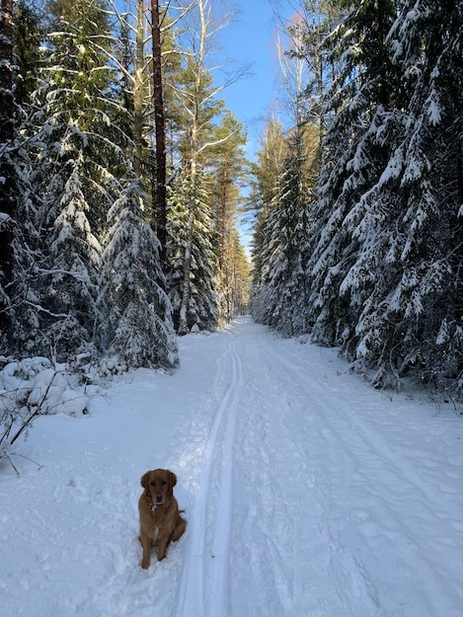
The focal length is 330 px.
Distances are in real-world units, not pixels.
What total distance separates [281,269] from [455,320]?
1465cm

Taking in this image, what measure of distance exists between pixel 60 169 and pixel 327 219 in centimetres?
938

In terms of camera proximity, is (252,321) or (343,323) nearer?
(343,323)

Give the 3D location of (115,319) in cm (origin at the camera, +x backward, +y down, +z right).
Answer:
(-899, 29, -316)

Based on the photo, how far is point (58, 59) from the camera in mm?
10352

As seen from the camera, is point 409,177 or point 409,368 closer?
point 409,177

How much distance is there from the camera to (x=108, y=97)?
42.3 feet

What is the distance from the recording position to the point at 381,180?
7377 millimetres

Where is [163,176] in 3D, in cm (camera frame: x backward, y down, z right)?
(-1059, -424, -218)

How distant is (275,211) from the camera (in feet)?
75.2

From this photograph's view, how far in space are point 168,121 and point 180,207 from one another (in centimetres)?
454

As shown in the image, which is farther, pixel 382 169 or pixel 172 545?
pixel 382 169

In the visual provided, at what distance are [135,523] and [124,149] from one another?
12914 millimetres

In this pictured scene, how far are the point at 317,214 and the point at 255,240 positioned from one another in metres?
25.7

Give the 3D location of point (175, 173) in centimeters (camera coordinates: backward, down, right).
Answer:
(-1129, -462, -192)

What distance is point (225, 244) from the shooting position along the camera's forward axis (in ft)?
108

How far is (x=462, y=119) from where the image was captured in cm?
592

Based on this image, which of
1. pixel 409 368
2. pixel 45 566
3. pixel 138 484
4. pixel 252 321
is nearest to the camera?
pixel 45 566

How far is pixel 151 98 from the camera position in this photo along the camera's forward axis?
13.4 metres

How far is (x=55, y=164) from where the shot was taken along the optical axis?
10016 millimetres

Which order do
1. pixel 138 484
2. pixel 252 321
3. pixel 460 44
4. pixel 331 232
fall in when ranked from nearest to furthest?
pixel 138 484 → pixel 460 44 → pixel 331 232 → pixel 252 321

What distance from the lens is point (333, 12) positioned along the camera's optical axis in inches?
586

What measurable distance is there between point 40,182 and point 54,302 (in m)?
3.82
